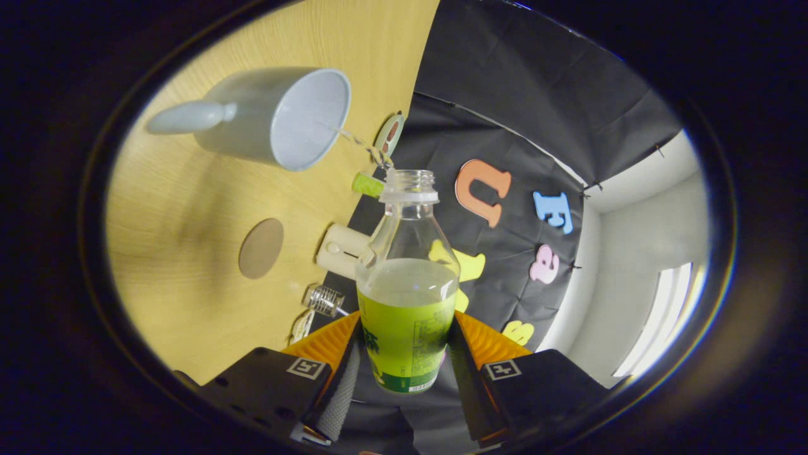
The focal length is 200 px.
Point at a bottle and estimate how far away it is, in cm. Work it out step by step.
Position in the image: (408, 266)
Edge pixels: (356, 273), (457, 288)
Span in the image = sqrt((457 - 356)^2 + (288 - 273)^2) = 102 px
Actual span: about 5.5 cm
Distance from the camera = focal length * actual span / span in the image = 200 * 5.5 / 102 = 10.8 cm
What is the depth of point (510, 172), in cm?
93.9
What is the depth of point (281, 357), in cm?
6.1
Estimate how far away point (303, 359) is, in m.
0.06
